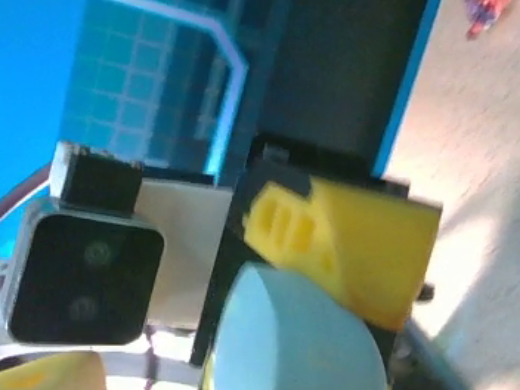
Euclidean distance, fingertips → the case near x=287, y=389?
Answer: Approximately 0.9 centimeters.
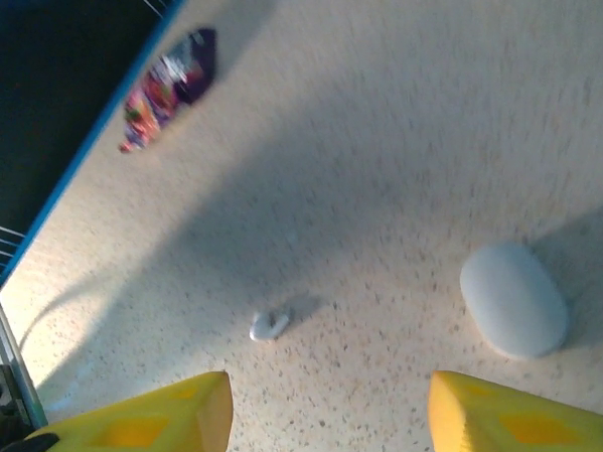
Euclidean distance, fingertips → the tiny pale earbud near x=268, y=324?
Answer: Approximately 19.8 centimeters.
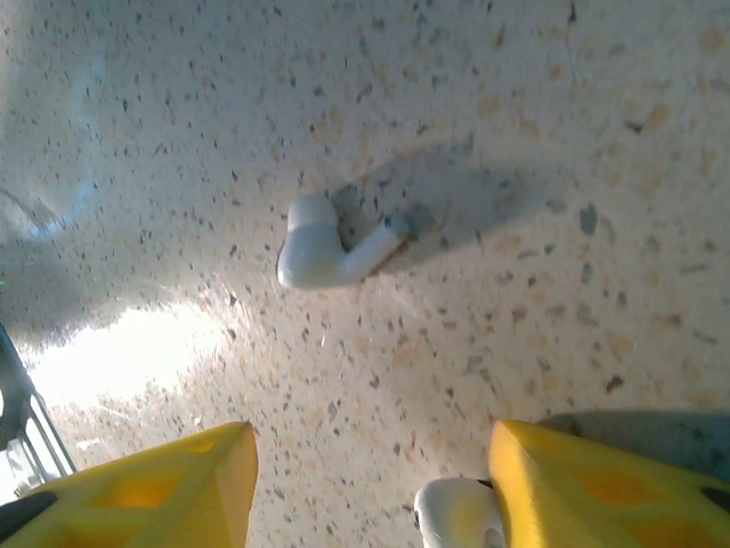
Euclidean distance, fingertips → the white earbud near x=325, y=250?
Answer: Approximately 4.3 centimeters.
